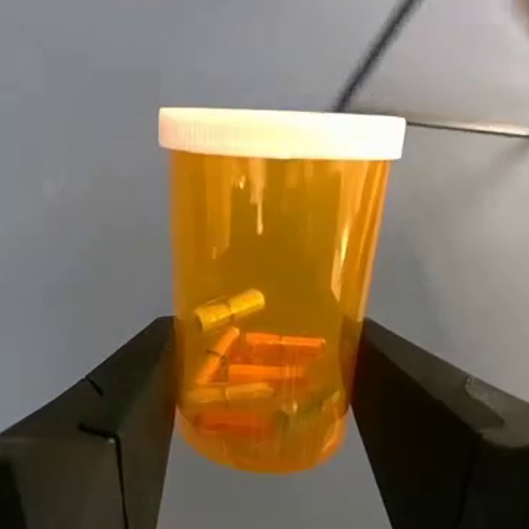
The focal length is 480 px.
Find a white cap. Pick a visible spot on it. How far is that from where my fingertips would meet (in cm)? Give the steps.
Where the fingertips would meet: pixel (274, 345), depth ≈ 10.9 cm
White cap: pixel (284, 134), depth ≈ 7.1 cm
Forward = object depth − fingertip depth = 7.1 − 10.9 = -3.8 cm
Right of the fingertips ≈ -0.2 cm
Down from the fingertips ≈ -3.8 cm
Total distance = √(forward² + right² + down²) = √((-3.8)² + (-0.2)² + (-3.8)²) = 5.4 cm
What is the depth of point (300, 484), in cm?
22.4
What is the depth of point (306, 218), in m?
0.078
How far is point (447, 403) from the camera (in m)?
0.068
